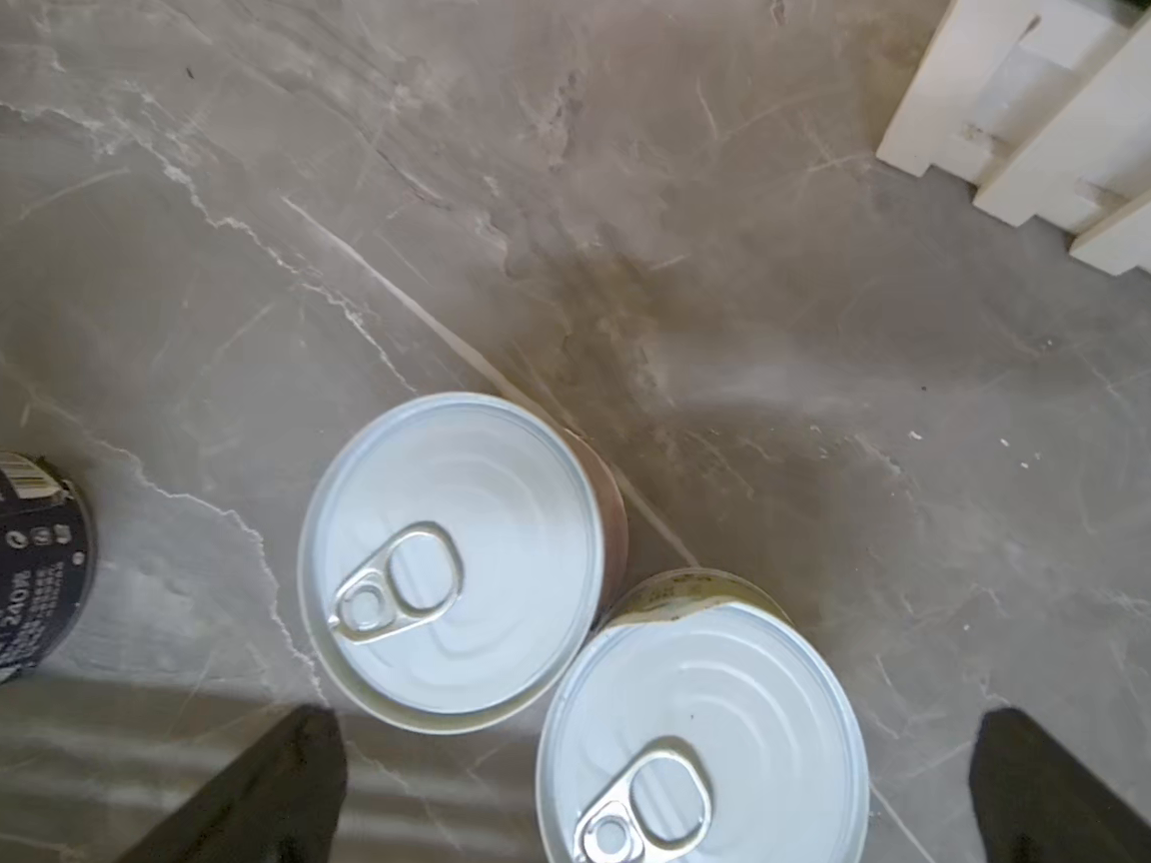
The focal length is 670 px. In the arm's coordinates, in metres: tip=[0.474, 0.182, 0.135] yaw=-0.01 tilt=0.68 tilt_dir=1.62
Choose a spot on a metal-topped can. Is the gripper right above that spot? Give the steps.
Metal-topped can: at (702, 748)
Going straight down, the gripper lands at: (662, 651)
Offset right in the image ≈ 0.009 m
Offset up in the image ≈ -0.020 m
Image right, in the arm's axes = (cos(yaw), sin(yaw)) = (cos(-0.01), sin(-0.01)) = (1.000, -0.010)
Image up, in the arm's axes = (-sin(yaw), cos(yaw)) = (0.010, 1.000)
Move = offset right × image right + offset up × image up = 0.009 × (1.000, -0.010) + (-0.020) × (0.010, 1.000) = (0.009, -0.020) m
Goal = tip + move = (0.474, 0.182) + (0.009, -0.020) = (0.483, 0.162) m
Length of the move = √(0.009² + (-0.020)²) = 0.022 m
Lined up (within 0.02 m)? 0.022 ≥ 0.02, so no
